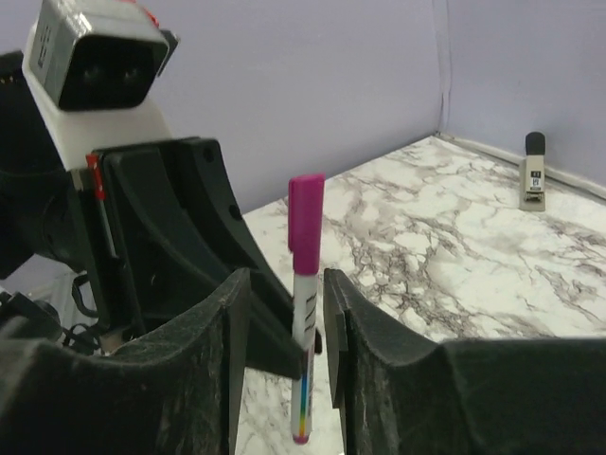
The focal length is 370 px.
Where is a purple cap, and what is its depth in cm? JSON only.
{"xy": [306, 189], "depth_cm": 13.6}
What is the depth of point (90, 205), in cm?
16.3
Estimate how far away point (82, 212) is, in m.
0.161
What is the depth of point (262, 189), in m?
0.740
